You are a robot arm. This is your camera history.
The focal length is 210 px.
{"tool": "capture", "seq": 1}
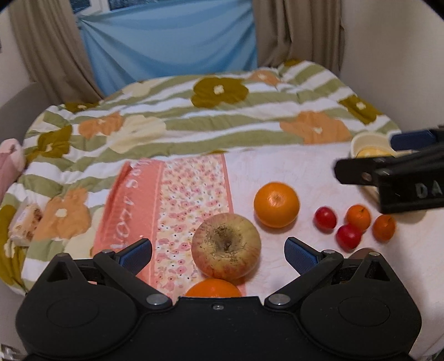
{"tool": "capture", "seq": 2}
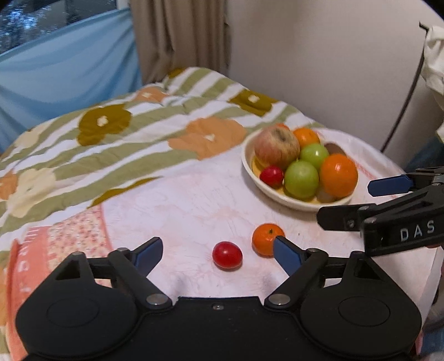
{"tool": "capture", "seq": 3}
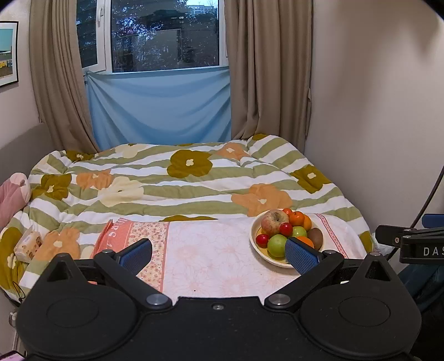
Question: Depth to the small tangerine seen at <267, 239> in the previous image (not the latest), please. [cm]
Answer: about 22.0 centimeters

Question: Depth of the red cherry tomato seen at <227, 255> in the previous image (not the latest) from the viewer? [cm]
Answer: about 21.1 centimeters

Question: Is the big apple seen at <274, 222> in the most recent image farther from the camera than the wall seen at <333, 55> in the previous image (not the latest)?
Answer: no

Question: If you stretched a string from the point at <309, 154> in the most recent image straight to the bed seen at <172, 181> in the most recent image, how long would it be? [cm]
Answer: about 114.0 centimeters

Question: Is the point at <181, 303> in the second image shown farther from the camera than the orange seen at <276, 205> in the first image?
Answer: no

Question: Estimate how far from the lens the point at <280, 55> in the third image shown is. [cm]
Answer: about 119.8 centimeters

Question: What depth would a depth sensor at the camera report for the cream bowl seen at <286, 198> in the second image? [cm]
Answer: about 25.2 centimeters

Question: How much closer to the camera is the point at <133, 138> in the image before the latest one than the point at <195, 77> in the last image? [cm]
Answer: 70.4 centimeters

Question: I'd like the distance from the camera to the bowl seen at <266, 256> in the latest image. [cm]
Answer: about 43.2 centimeters

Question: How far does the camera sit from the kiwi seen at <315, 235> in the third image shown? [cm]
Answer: about 46.4 centimeters

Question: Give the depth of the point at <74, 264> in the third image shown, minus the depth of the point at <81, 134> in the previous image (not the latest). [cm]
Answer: -63.6 centimeters

